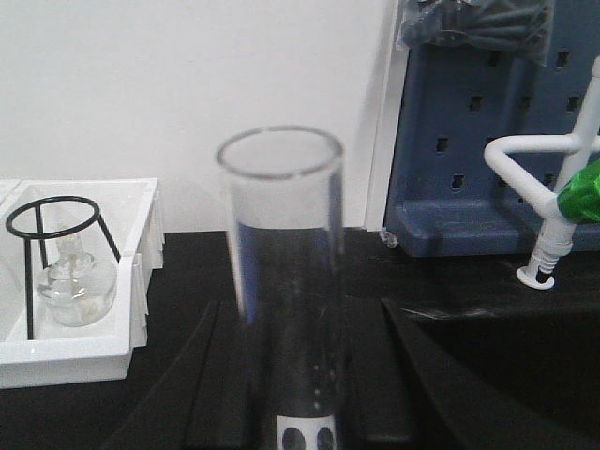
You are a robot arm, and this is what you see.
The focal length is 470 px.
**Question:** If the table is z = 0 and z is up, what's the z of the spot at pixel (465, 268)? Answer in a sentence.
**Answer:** It's 0.00 metres up.

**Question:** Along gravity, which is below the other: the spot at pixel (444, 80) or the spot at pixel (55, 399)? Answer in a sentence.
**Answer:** The spot at pixel (55, 399) is lower.

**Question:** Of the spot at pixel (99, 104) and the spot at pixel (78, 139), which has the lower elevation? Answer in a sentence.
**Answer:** The spot at pixel (78, 139) is lower.

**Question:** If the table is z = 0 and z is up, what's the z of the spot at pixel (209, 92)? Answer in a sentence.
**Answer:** It's 0.20 metres up.

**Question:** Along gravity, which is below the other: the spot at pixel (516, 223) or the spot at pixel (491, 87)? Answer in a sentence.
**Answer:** It's the spot at pixel (516, 223).

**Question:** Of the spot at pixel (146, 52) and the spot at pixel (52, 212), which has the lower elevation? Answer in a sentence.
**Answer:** It's the spot at pixel (52, 212).

